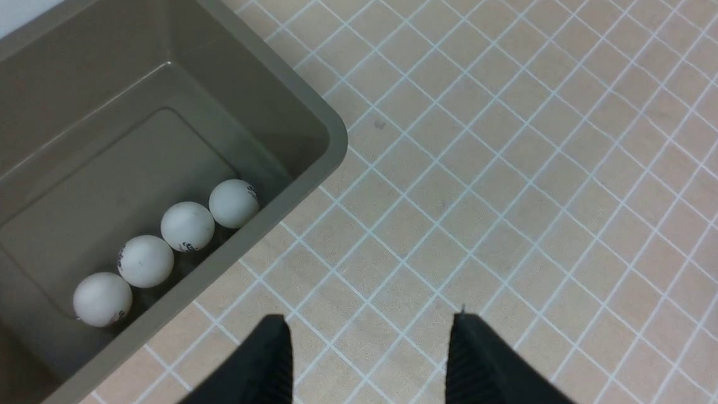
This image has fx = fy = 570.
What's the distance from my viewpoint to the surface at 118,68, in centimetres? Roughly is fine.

around 48 centimetres

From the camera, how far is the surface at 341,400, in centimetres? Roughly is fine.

around 44 centimetres

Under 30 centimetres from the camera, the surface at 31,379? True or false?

false

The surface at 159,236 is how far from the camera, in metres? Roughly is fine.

around 0.46 metres

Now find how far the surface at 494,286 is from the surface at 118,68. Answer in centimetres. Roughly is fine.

around 37 centimetres

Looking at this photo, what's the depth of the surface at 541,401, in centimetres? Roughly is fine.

around 8 centimetres

